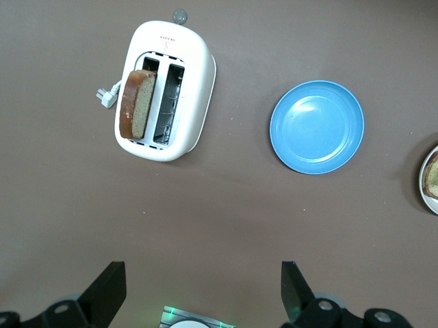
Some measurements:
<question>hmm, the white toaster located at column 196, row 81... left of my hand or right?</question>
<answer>left</answer>
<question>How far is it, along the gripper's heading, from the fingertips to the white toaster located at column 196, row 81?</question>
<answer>272 millimetres</answer>
